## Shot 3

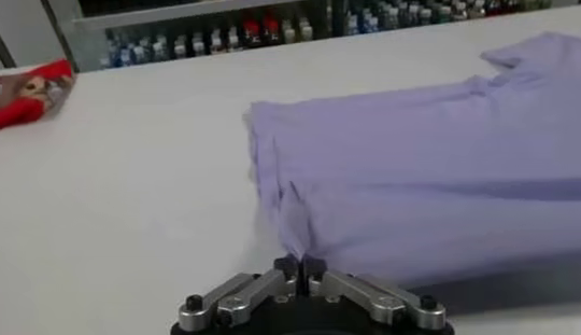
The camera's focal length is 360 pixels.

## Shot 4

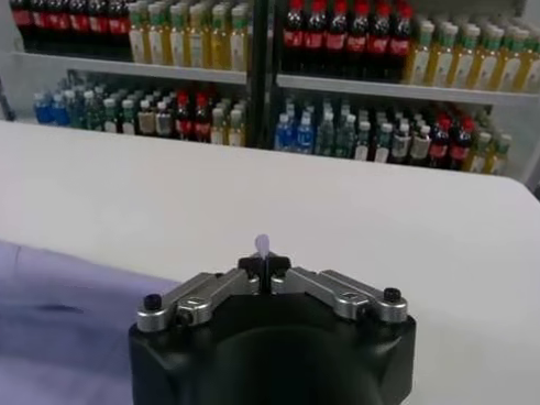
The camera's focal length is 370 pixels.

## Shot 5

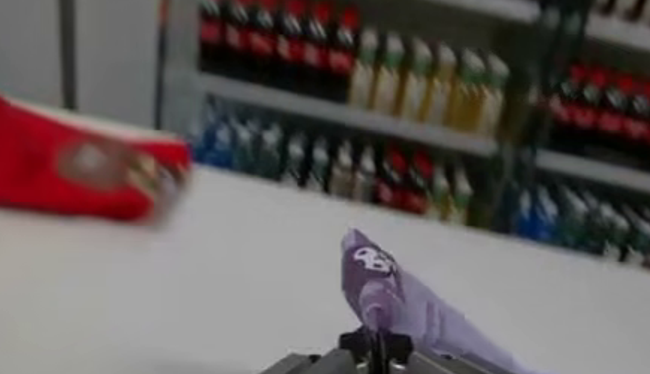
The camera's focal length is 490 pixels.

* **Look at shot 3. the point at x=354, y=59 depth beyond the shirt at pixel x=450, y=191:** 259 millimetres
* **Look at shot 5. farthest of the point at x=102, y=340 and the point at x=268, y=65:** the point at x=268, y=65
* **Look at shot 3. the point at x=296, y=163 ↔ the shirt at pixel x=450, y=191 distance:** 144 millimetres
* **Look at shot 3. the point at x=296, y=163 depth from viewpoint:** 362 millimetres
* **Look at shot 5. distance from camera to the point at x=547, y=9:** 1223 millimetres
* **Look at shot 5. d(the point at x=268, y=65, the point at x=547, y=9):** 727 millimetres
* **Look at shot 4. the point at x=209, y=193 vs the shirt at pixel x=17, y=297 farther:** the point at x=209, y=193
